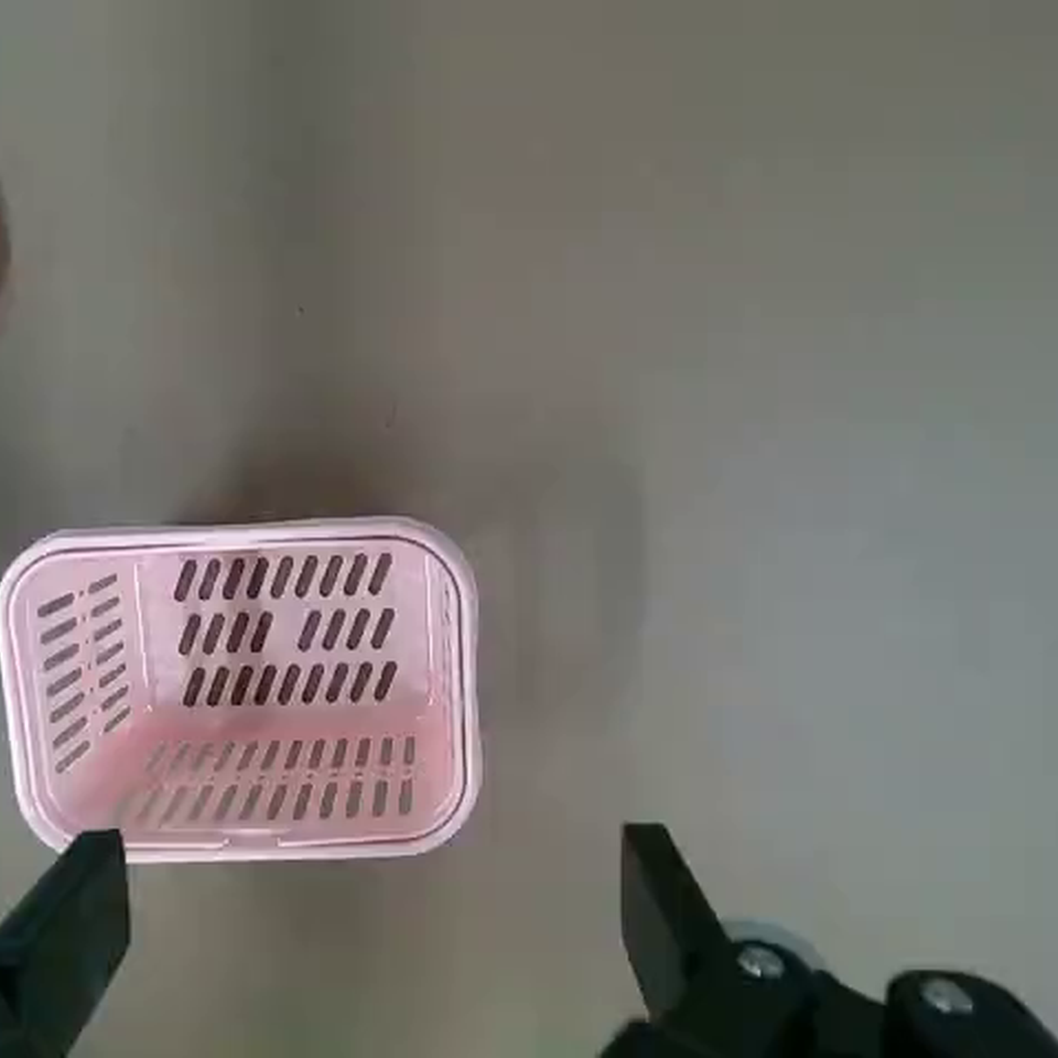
Should the pink basket near (245, 693) go left or right if it is to be horizontally centred in this photo?
=> Right.
The gripper's maximum opening is 8.2 centimetres. Is the pink basket near (245, 693) narrow enough to go between the fingers? Yes or no?
=> No.
